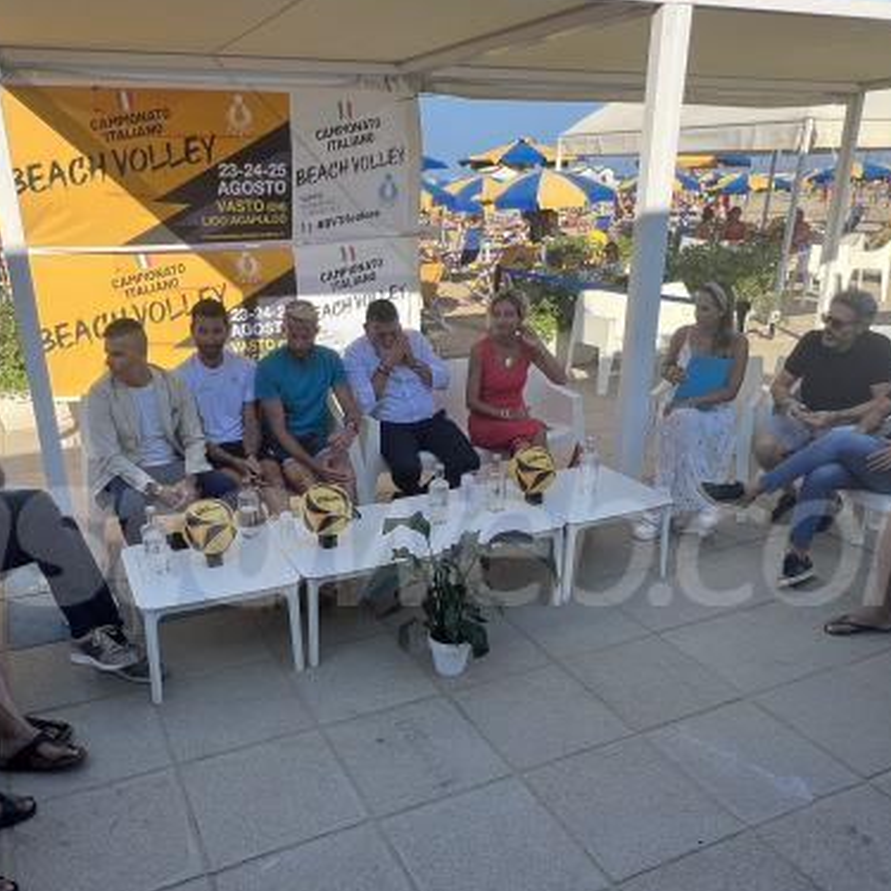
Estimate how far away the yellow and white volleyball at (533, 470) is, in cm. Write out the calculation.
Edge pixels: (536, 443), (537, 504)
Real span ≈ 26.4 cm
Apparent span = √((537 − 536)² + (504 − 443)²) = 61 px
Focal length ≈ 840 px
Distance = focal length × real span / apparent span = 840 × 26.4 / 61 = 363.5 cm
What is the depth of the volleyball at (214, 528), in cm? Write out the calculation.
Edge pixels: (210, 498), (210, 566)
Real span ≈ 24.9 cm
Apparent span = 566 − 498 = 68 px
Distance = focal length × real span / apparent span = 840 × 24.9 / 68 = 307.6 cm
